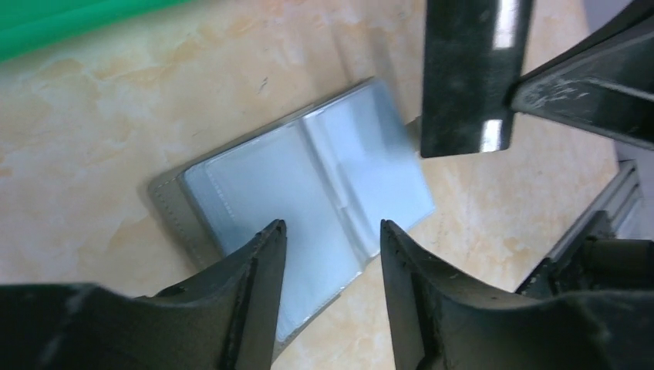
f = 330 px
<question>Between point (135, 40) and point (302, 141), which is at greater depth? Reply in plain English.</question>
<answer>Point (302, 141) sits farther back.</answer>
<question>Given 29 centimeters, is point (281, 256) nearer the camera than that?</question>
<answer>Yes</answer>
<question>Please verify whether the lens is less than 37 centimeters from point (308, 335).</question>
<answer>Yes</answer>
